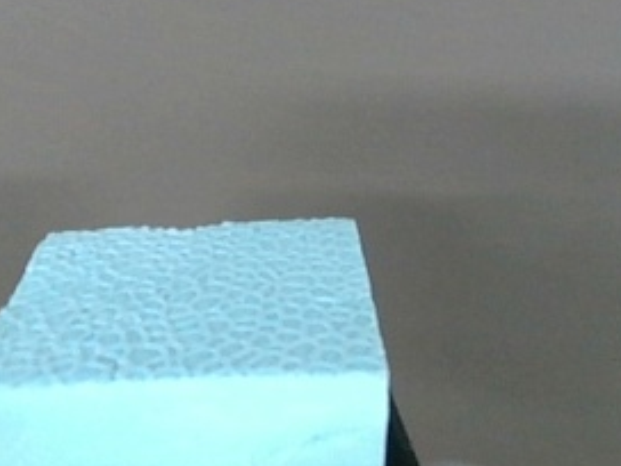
**Question:** what depth is the blue block at (181,444) at
**Answer:** 12.1 cm

**Question:** I'm checking: the surface at (583,350) further than 15 cm from the camera?
**Answer:** Yep

**Question:** From the camera's point of view, how much farther is the surface at (81,97) than the surface at (238,357)?
**Answer:** 17.3 cm

